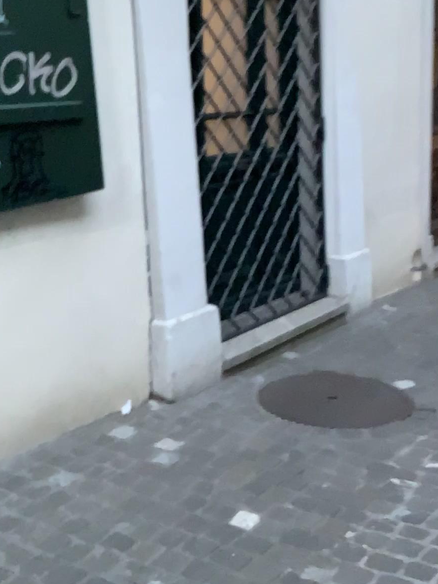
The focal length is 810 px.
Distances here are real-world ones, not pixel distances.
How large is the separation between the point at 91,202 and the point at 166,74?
0.70 metres

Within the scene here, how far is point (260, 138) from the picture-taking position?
14.9 ft

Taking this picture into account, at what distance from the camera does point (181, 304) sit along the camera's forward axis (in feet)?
12.3

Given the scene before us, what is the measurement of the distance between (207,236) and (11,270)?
1316mm

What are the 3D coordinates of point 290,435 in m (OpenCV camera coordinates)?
(0.29, 0.59, 3.35)

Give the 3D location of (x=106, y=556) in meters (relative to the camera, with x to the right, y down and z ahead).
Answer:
(-0.33, 0.77, 2.48)

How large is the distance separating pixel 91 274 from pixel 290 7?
7.32 feet

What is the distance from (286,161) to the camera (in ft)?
15.3

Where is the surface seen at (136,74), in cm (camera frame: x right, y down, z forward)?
(-36, -93, 341)

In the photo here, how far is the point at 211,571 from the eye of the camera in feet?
7.84

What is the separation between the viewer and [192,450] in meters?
3.20

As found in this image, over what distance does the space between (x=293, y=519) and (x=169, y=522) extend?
399 millimetres

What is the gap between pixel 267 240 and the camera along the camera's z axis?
460cm

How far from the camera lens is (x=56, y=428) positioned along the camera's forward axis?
10.9 feet

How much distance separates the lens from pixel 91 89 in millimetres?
3161

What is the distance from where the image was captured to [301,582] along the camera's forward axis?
2323 millimetres
